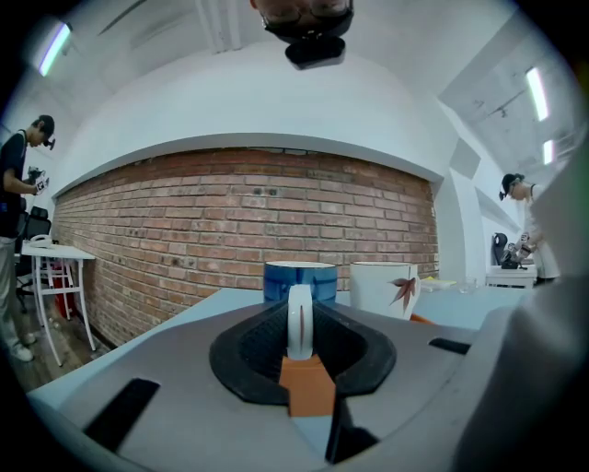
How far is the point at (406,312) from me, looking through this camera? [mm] I'd estimate 106 millimetres.
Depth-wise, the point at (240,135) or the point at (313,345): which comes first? The point at (313,345), it seems.
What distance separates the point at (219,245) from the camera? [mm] 564 millimetres, roughly.
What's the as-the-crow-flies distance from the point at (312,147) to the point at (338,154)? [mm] About 136 millimetres apart.
